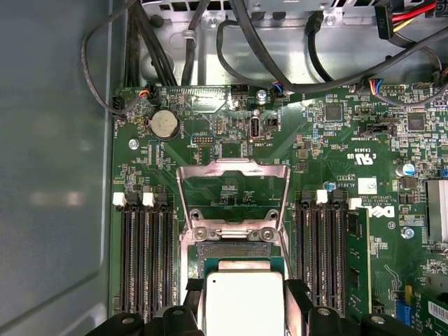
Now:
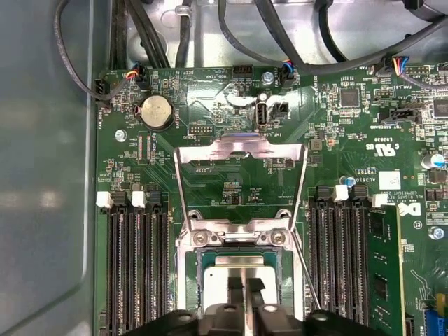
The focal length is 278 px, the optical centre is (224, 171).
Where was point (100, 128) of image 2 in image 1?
[116, 137]
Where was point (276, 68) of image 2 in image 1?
[267, 88]
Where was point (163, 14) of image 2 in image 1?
[171, 36]
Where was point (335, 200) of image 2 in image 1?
[317, 203]
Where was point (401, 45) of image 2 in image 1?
[377, 68]
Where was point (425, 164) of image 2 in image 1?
[399, 172]
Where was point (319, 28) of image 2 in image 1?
[308, 50]
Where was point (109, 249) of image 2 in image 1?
[122, 242]
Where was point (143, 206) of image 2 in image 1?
[152, 205]
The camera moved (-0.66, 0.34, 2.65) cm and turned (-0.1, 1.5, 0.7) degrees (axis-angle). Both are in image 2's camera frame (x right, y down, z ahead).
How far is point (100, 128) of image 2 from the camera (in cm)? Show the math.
In image 1: (116, 137)
Lens distortion: small
Corrected for the turn = (116, 137) rotated by (0.1, -1.5, -0.7) degrees = (107, 138)
Shift in y = 138 - 128 = 10 px
Pixels from centre = 138 - 171 = -33 px
Depth = (focal length * move down - pixels from centre * move ahead) / shift = (278 * 0.34 - (-33) * 2.65) / 10 = (94.52 - (-87.45)) / 10 = 181.97 / 10 = 18.2 cm
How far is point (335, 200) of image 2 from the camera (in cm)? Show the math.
In image 1: (317, 203)
Lens distortion: small
Corrected for the turn = (317, 203) rotated by (0.1, -1.5, -0.7) degrees = (309, 201)
Shift in x = 309 - 335 = -26 px
Pixels from centre = 309 - 224 = 85 px
Depth = (focal length * move right - pixels from centre * move ahead) / shift = (278 * (-0.66) - 85 * 2.65) / (-26) = (-183.48 - 225.25) / (-26) = -408.73 / (-26) = 15.7 cm
